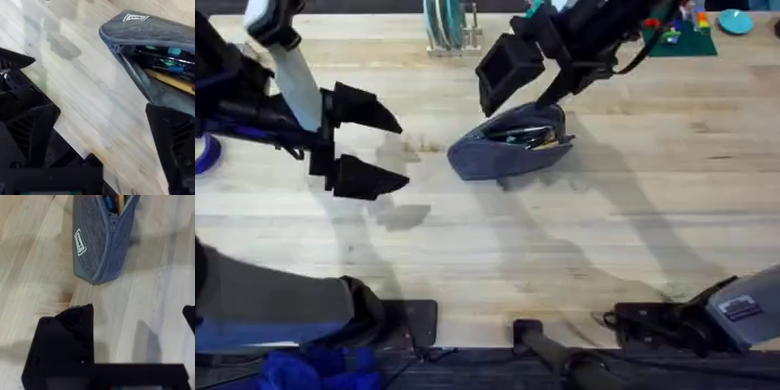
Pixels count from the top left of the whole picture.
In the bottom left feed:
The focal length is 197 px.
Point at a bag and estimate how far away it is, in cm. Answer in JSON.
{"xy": [98, 243], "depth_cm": 27.0}
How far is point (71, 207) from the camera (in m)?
0.369
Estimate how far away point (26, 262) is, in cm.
32.3
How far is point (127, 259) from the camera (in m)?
0.358
